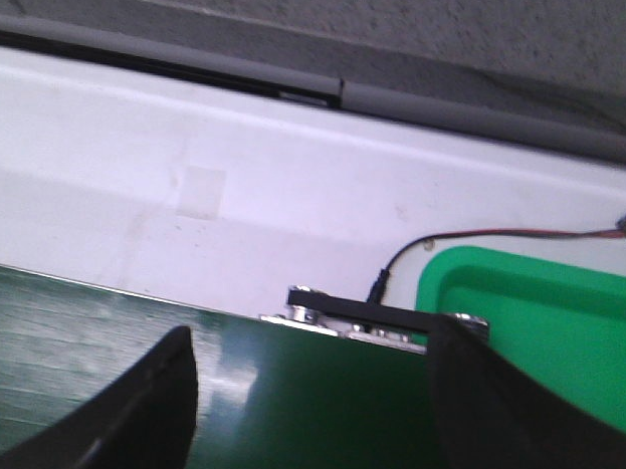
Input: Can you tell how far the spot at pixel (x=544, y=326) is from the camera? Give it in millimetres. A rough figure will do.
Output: In camera coordinates, the spot at pixel (x=544, y=326) has a depth of 345mm.
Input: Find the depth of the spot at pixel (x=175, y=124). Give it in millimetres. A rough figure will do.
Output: The distance between the lens and the spot at pixel (x=175, y=124) is 383mm.
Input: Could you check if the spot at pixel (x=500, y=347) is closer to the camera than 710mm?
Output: yes
